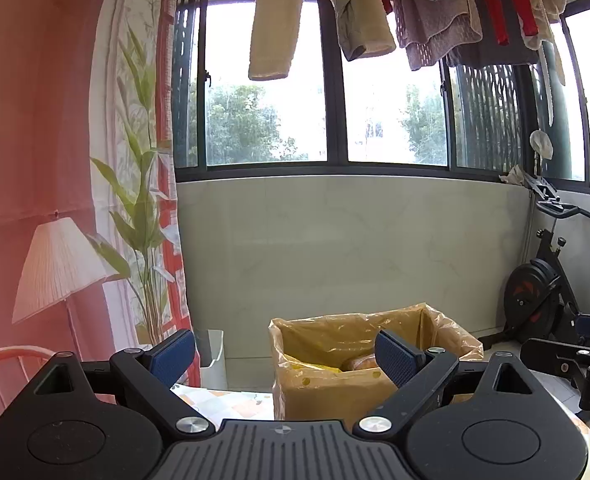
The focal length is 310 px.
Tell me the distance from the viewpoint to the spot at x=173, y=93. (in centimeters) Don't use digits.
one hundred fifty-four centimetres

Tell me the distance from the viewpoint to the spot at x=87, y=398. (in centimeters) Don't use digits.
six centimetres

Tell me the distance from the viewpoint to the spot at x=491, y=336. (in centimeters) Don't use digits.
one hundred sixty centimetres

